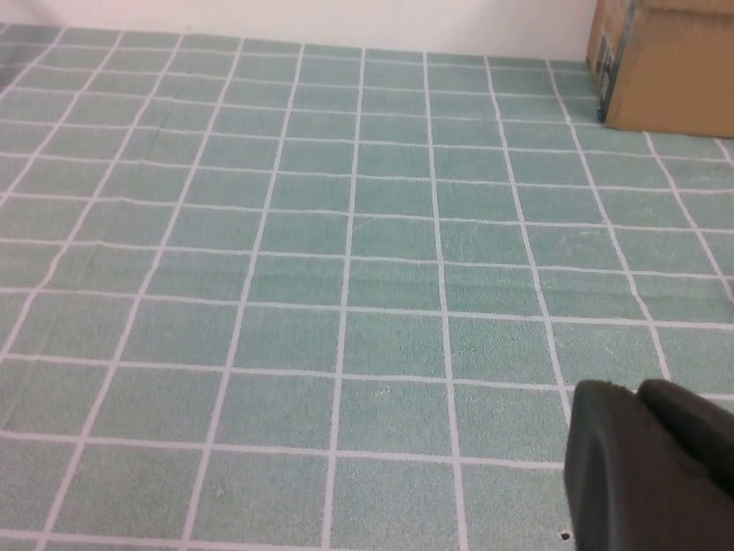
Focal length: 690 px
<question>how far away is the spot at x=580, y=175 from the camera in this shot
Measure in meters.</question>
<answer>0.447 meters.</answer>
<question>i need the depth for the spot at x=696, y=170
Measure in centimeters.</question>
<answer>45.4 centimeters.</answer>
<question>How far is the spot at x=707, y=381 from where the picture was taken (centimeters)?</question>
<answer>31.7 centimeters.</answer>
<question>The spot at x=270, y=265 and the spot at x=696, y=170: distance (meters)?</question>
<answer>0.285 meters.</answer>
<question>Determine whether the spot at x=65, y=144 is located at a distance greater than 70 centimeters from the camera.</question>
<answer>No.</answer>
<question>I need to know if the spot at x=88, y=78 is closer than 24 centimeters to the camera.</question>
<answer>No.</answer>
